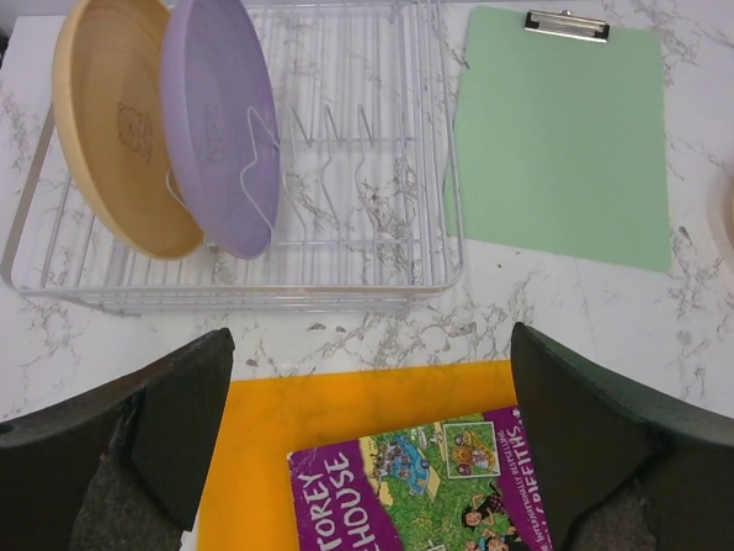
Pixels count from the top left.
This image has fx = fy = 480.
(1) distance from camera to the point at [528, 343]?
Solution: About 12.9 centimetres.
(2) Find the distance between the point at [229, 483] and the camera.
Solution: About 36.7 centimetres.
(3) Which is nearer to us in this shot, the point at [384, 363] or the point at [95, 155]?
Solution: The point at [95, 155].
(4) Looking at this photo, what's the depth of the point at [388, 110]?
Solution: About 50.8 centimetres.
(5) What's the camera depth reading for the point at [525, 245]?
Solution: About 44.6 centimetres.
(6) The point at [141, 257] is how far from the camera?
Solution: About 44.5 centimetres.
